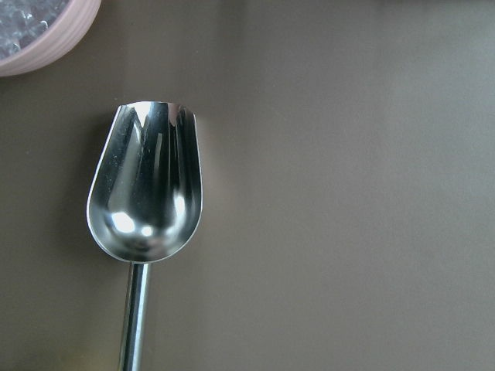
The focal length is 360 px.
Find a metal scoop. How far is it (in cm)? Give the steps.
Pixel: (145, 201)
Endpoints: (87, 219), (181, 246)
Size in pixels = sqrt((181 - 87)^2 + (246 - 219)^2) = 98 px
Real size: about 8.4 cm
Distance = focal length * real size / size in pixels = 360 * 8.4 / 98 = 30.9 cm
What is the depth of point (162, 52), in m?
0.343
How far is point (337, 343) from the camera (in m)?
0.354
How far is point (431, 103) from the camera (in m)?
0.348
